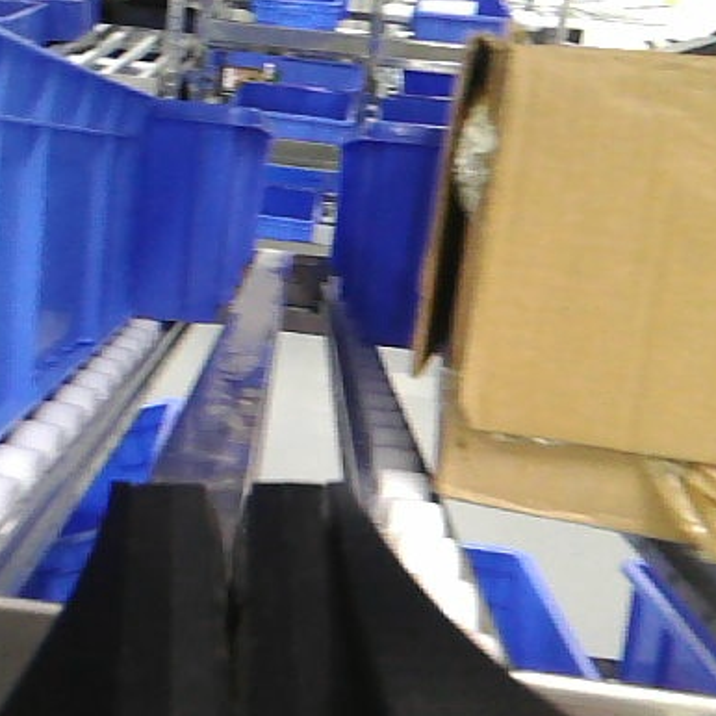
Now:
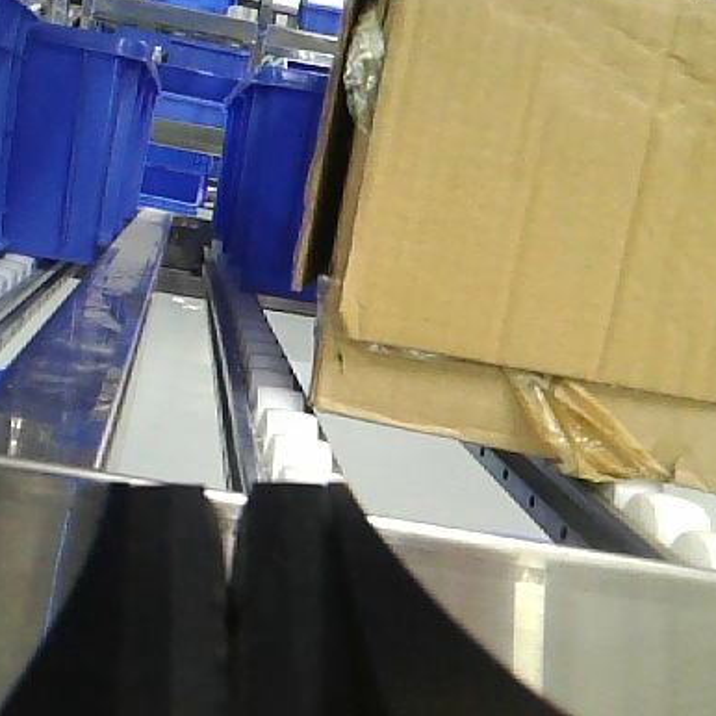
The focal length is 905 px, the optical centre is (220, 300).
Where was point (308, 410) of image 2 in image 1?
[433, 498]
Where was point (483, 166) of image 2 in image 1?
[602, 254]
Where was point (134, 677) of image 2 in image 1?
on the gripper
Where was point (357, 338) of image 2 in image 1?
[479, 428]
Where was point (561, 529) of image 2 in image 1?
[707, 613]
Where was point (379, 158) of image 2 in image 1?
[493, 252]
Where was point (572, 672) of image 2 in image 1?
out of view
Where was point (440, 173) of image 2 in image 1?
[558, 264]
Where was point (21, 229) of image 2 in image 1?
[145, 296]
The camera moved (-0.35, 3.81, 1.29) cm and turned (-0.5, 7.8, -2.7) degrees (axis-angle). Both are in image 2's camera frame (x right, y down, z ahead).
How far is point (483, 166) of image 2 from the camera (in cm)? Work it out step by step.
Same point in image 1: (602, 254)
Lens distortion: small
With the camera's turn undone = (602, 254) rotated by (0.5, -7.8, 2.7) degrees = (466, 263)
Parallax in y = 263 - 166 = 97 px
Pixels from centre = 263 - 300 = -37 px
Depth = (focal length * move down - pixels from centre * move ahead) / parallax = (905 * 3.81 - (-37) * 1.29) / 97 = (3448.05 - (-47.73)) / 97 = 3495.78 / 97 = 36.0 cm
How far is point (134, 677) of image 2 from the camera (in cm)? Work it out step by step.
Same point in image 1: it moves with the camera, so can't triangulate
Estimated depth: about 7.7 cm
